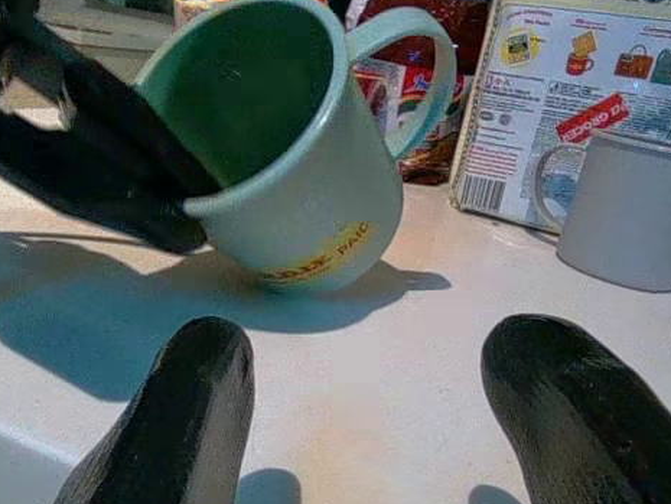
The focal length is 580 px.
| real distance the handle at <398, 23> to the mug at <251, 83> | 6.8 cm |
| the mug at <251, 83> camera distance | 23.1 cm |
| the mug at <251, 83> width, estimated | 10.0 cm |
